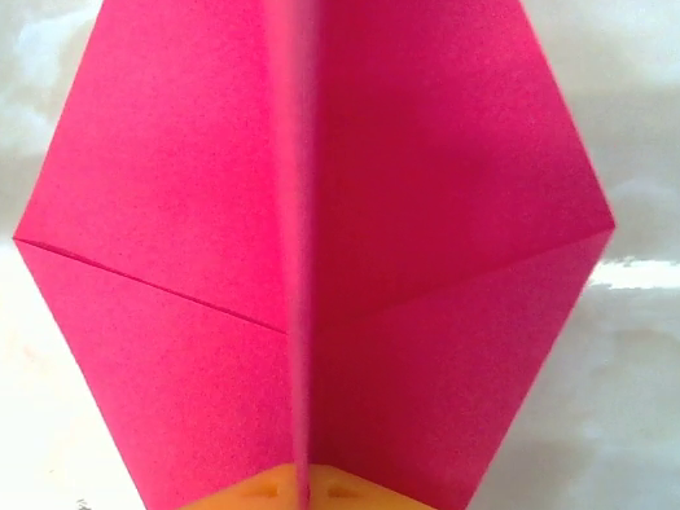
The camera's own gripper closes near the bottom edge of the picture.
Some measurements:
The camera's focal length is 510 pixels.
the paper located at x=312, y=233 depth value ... 9.8 cm
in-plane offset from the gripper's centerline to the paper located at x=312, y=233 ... 0.1 cm to the right, 4.1 cm up
